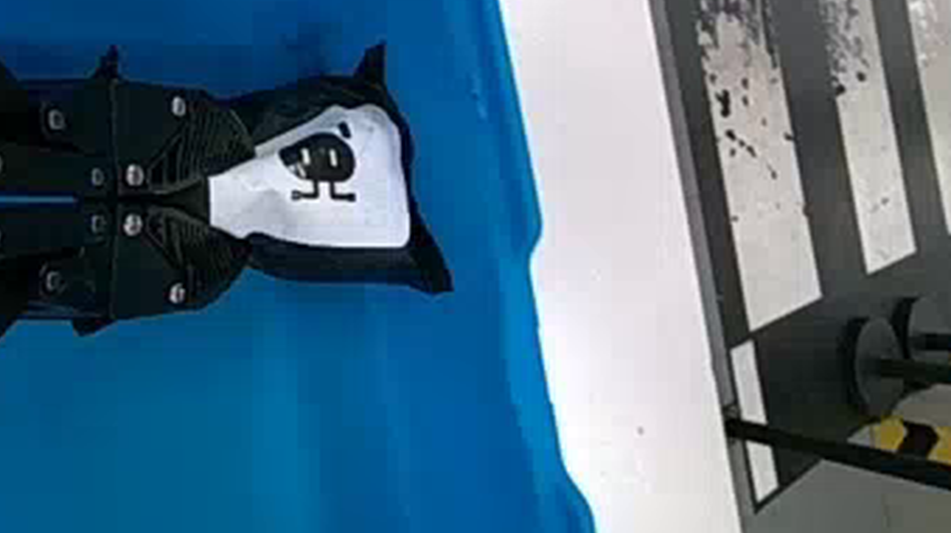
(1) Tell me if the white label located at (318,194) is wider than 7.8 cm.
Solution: No
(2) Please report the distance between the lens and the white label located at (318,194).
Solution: Approx. 0.199 m
